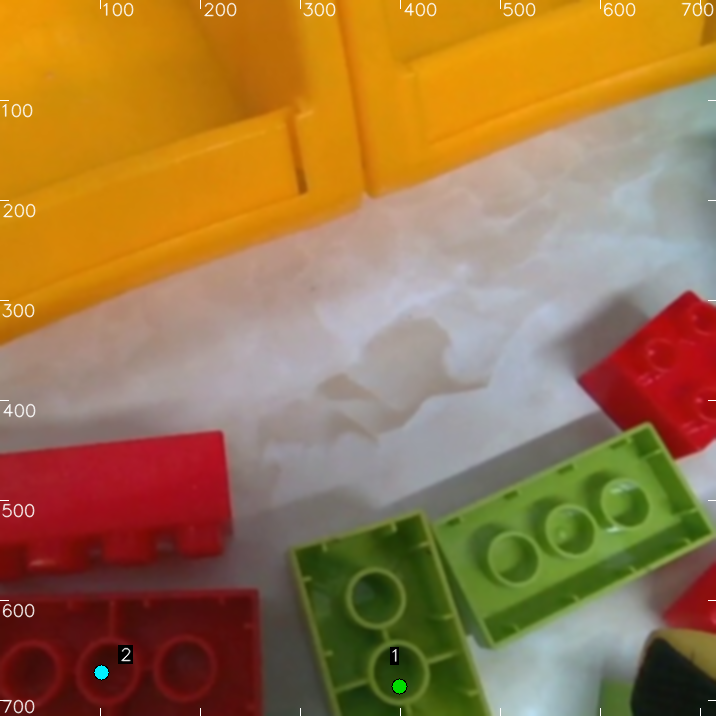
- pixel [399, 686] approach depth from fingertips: 4.1 cm
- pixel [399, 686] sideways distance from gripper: Right 2.4 cm
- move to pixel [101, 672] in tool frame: Left 4.0 cm, down 4.4 cm and forward 3.8 cm
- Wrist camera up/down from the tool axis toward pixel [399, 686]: Down
